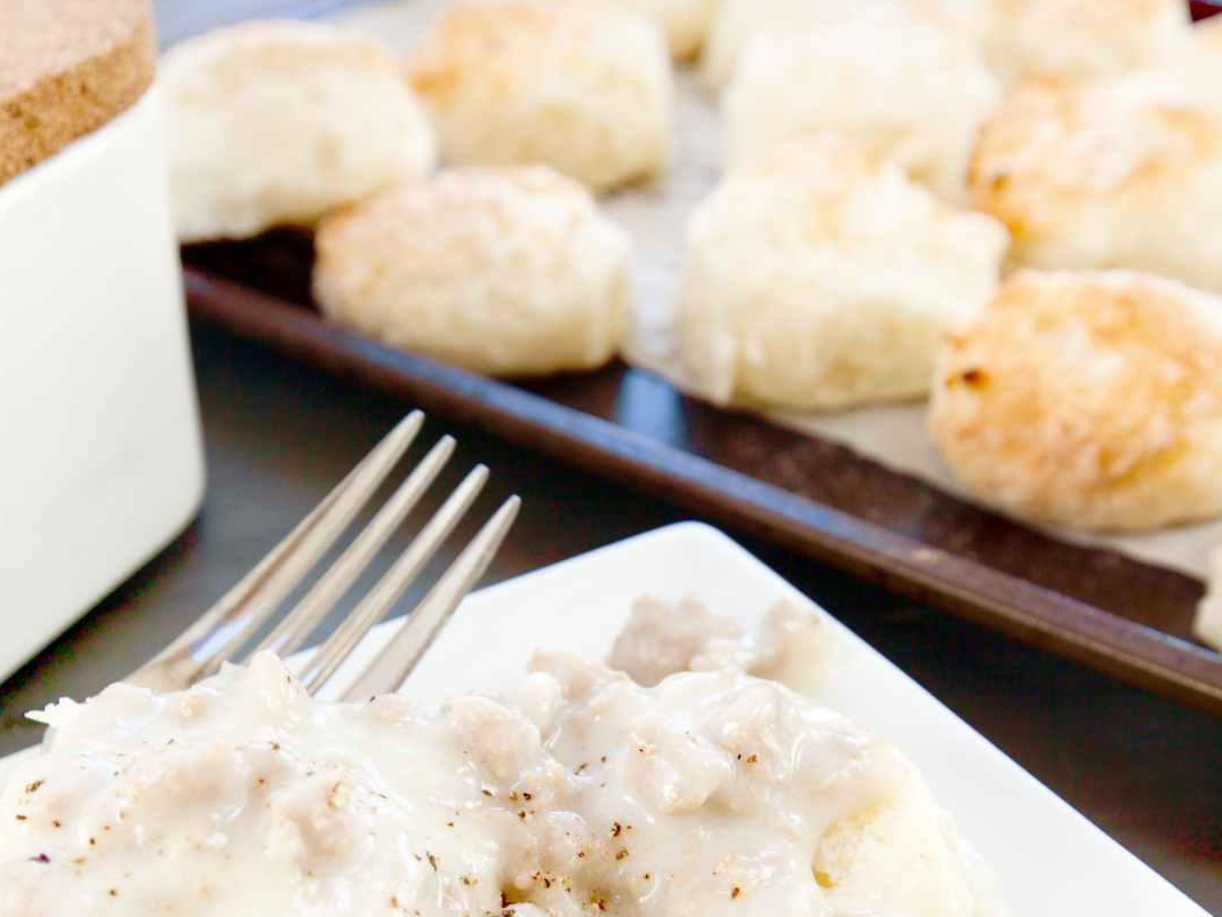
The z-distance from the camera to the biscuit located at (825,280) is 38.0 cm.
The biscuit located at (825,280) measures 5.4 cm across.
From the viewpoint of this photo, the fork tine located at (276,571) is 30.9 cm away.
